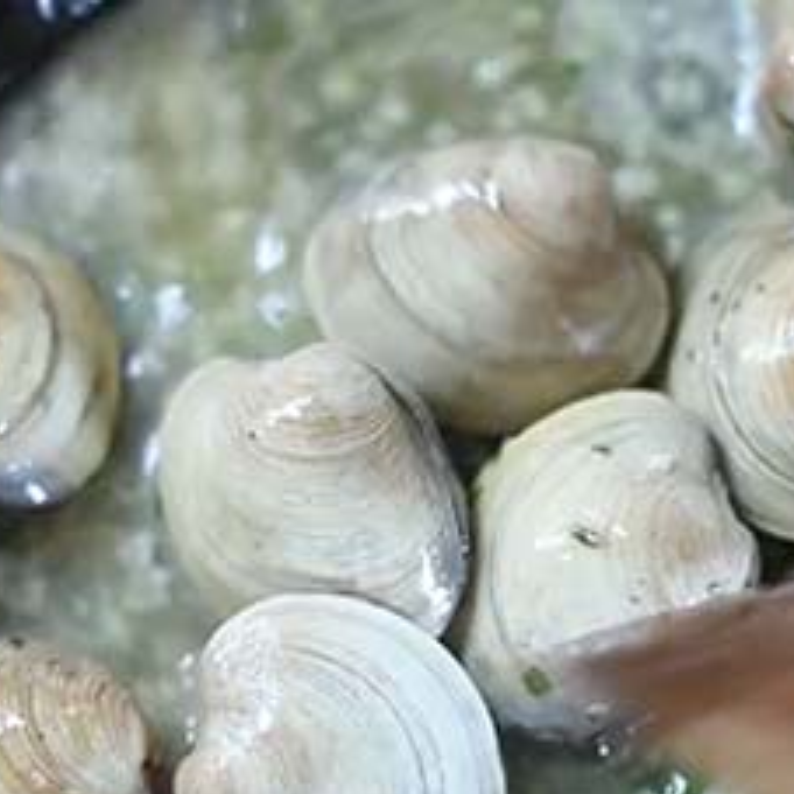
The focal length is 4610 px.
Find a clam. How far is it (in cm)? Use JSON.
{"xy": [491, 281], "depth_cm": 66.2}
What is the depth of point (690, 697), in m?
0.582
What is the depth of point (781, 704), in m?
0.580
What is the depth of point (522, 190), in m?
0.658
